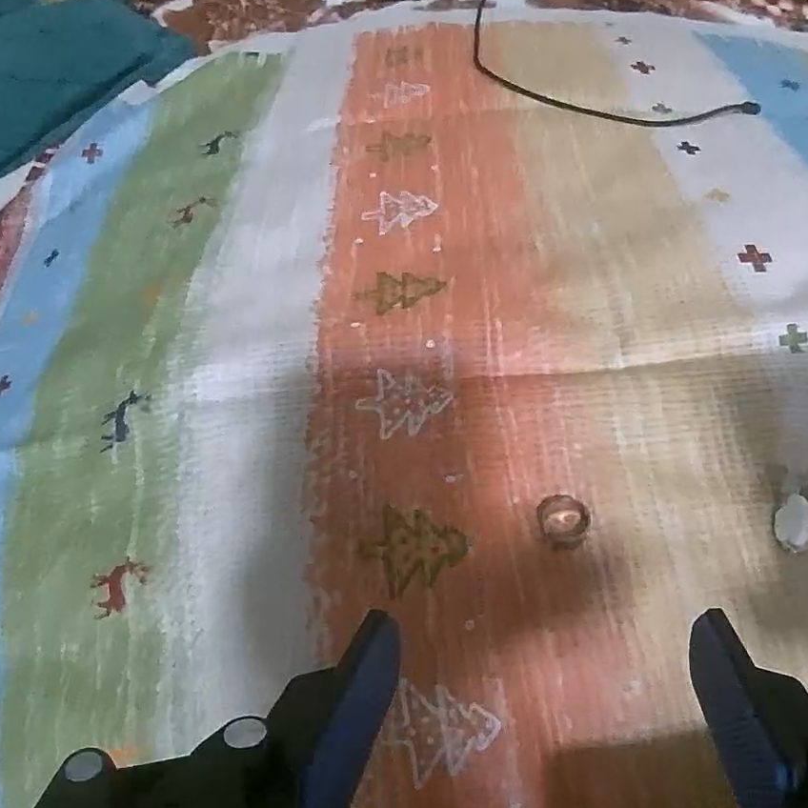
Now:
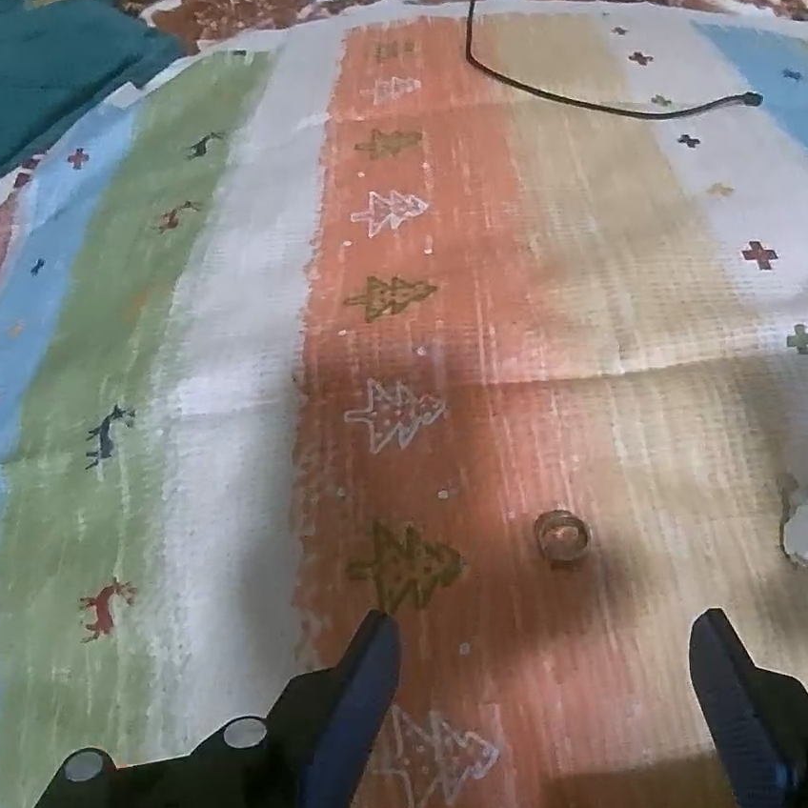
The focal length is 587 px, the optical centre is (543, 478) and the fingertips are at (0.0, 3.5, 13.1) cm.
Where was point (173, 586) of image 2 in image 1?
[186, 565]
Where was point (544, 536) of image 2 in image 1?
[547, 520]
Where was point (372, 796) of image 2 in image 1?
[377, 766]
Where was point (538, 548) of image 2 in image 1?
[540, 531]
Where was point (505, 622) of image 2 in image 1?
[508, 601]
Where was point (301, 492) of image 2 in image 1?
[313, 475]
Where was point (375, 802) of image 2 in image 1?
[380, 773]
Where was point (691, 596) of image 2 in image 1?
[686, 579]
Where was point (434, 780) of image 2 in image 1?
[439, 751]
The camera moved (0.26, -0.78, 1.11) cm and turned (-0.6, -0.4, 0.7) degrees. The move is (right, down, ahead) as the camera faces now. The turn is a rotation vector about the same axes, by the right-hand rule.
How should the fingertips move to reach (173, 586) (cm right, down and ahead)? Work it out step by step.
Match in image 1: (186, 565)
Lens distortion: too large to triangulate
Depth: about 19.8 cm
Right of the camera: about -14.8 cm
Down from the camera: about 4.3 cm
Offset = (right, down, depth) - fingertips = (-14.8, 4.3, 19.8) - (0.0, 3.5, 13.1) = (-14.8, 0.8, 6.7) cm
Would closing now pinch that exact spot? no
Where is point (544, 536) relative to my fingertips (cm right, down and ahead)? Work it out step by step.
Match in image 1: (547, 520)
Lens distortion: small
Corrected for the turn = (547, 520) rotated by (0.6, 0.4, -0.7) degrees = (552, 514)
Disparity in y = 514 - 536 = -22 px
Pixels from centre = 514 - 478 = 36 px
Depth = (focal length * move down - pixels from centre * move ahead) / disparity = (587 * (-0.78) - 36 * 1.11) / (-22) = (-457.86 - 39.96) / (-22) = -497.82 / (-22) = 22.6 cm
Right of the camera = (x - centre x) * depth / focal length = (544 - 543) * 22.6 / 587 = 0.0 cm
Down from the camera = (y - centre y) * depth / focal length = (536 - 478) * 22.6 / 587 = 2.2 cm
Offset = (right, down, depth) - fingertips = (0.0, 2.2, 22.6) - (0.0, 3.5, 13.1) = (0.0, -1.3, 9.5) cm
Would closing now pinch that exact spot? no
